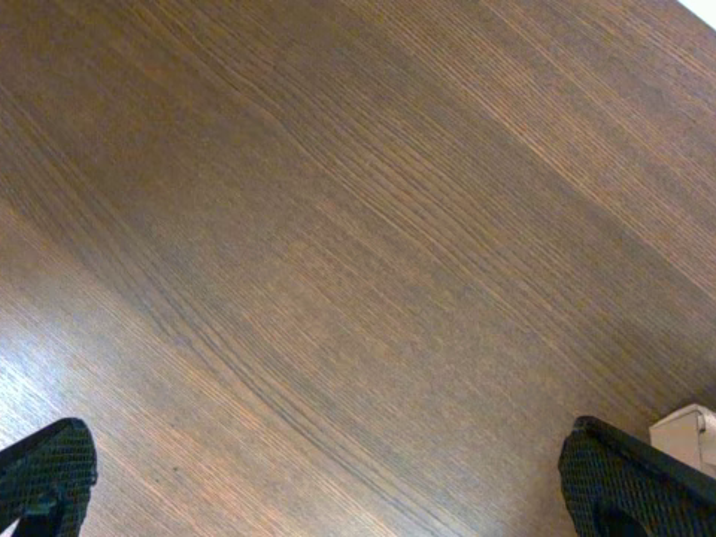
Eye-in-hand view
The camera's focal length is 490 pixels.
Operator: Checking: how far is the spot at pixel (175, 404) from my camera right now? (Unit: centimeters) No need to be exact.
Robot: 36 cm
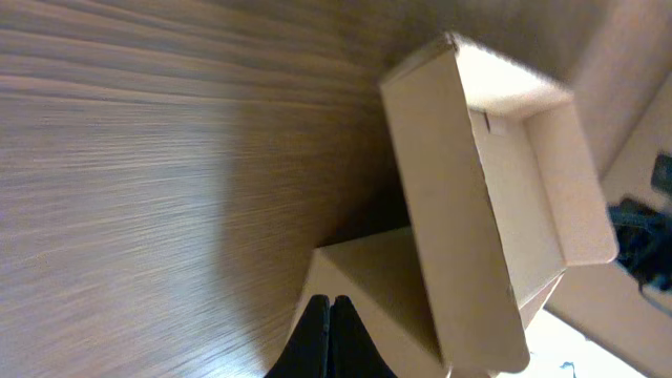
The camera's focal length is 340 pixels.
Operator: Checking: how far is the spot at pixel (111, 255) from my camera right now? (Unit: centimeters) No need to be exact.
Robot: 13 cm
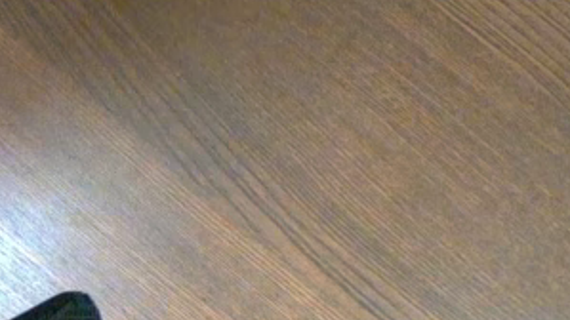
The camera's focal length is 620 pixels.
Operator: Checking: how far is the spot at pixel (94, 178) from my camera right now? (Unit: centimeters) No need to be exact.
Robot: 40 cm
